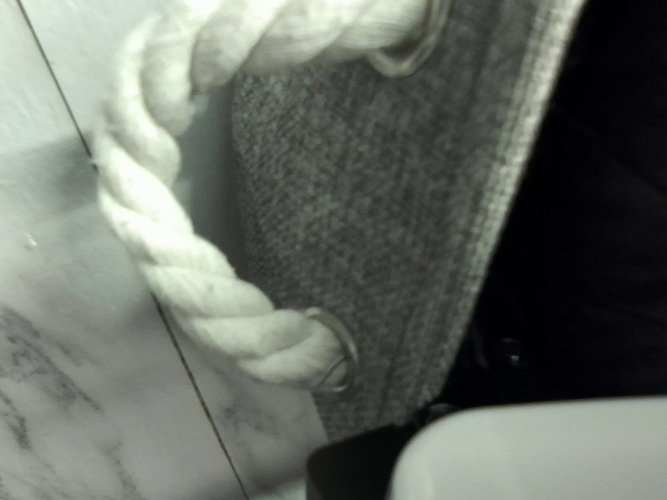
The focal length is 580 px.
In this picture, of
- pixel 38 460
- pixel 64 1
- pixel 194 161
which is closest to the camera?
pixel 64 1

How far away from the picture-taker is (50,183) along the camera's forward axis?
0.173 m

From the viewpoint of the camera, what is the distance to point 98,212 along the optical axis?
18.2 centimetres

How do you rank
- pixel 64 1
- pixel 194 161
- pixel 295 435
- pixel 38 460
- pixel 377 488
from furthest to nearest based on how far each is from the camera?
pixel 295 435 > pixel 38 460 > pixel 194 161 > pixel 64 1 > pixel 377 488

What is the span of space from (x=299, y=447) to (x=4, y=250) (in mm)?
159

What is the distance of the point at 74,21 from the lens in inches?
6.15

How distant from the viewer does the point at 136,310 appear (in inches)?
8.01

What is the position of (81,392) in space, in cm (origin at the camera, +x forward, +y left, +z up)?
(21.0, 9.3, -5.3)

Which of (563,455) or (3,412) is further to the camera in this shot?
(3,412)

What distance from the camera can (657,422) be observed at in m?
0.077

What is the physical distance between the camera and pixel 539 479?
0.069 meters

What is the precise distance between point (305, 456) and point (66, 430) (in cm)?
11.1

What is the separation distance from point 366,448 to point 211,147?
118mm

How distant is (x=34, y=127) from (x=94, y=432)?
12.0 cm

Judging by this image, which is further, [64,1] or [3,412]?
[3,412]

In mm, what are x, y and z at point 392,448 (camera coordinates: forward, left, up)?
(100, -10, -35)

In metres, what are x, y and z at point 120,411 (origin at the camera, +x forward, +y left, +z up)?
(0.221, 0.083, -0.063)

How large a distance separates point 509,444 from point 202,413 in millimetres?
186

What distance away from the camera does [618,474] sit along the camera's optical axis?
6.9 centimetres

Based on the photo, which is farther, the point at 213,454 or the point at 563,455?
the point at 213,454

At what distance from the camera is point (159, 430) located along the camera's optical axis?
233 millimetres

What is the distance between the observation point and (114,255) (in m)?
0.191

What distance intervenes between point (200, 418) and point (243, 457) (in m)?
0.036
